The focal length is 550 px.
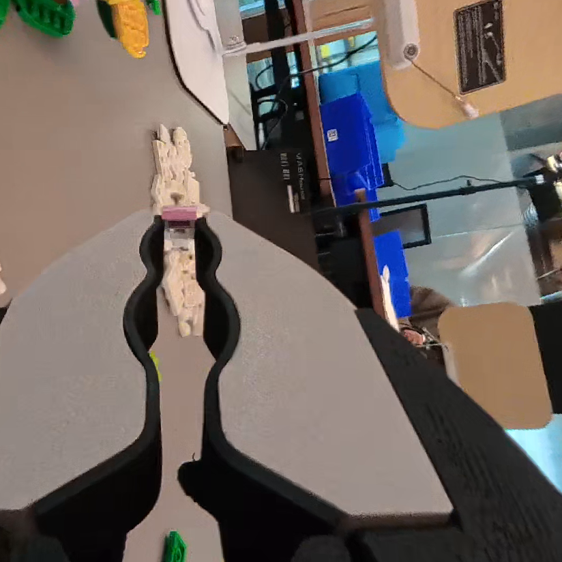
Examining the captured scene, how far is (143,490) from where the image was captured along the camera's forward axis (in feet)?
0.237

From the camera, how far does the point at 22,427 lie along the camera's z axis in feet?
0.229

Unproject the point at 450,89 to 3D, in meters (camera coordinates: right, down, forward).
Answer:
(0.135, -0.165, 0.491)

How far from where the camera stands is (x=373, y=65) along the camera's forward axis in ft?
7.042

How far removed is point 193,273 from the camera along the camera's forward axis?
336 millimetres

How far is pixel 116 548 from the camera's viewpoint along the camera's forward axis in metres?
0.203

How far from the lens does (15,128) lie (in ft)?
0.572

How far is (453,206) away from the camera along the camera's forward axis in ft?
13.143

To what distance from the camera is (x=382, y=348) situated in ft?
0.303

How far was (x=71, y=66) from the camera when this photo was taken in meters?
0.221
